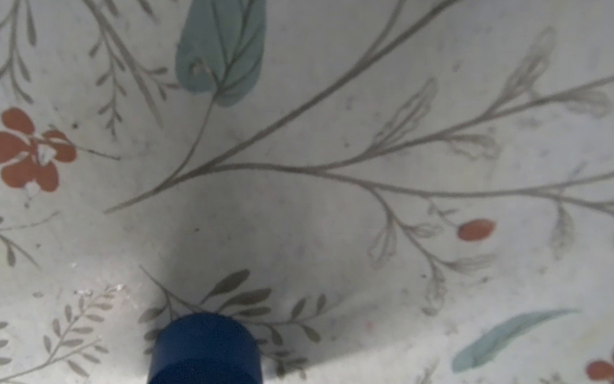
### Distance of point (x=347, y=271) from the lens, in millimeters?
Approx. 95 millimeters.

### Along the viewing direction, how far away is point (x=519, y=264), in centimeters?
Approx. 10.4 centimeters.

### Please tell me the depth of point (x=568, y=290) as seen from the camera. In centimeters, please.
Approx. 11.0 centimeters.

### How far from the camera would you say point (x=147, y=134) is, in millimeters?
Approx. 72 millimeters.

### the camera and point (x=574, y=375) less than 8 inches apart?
Yes.

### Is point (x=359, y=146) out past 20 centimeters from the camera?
No.

